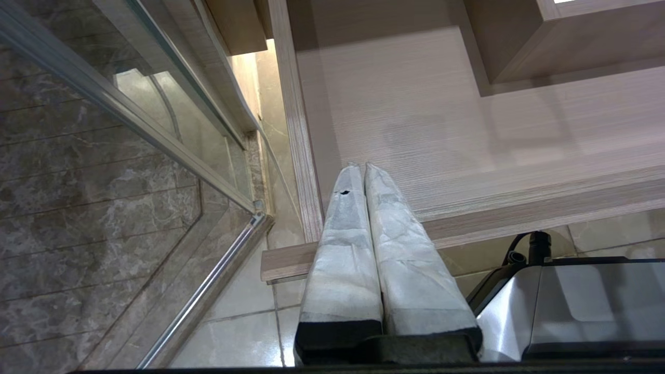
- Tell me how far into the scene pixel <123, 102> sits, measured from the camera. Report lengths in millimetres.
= 231
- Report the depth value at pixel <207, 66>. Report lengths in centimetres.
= 41.6
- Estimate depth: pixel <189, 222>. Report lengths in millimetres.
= 560
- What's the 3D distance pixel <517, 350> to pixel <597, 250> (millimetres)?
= 381
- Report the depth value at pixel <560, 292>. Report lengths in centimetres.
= 34.5
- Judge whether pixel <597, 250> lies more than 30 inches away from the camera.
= no
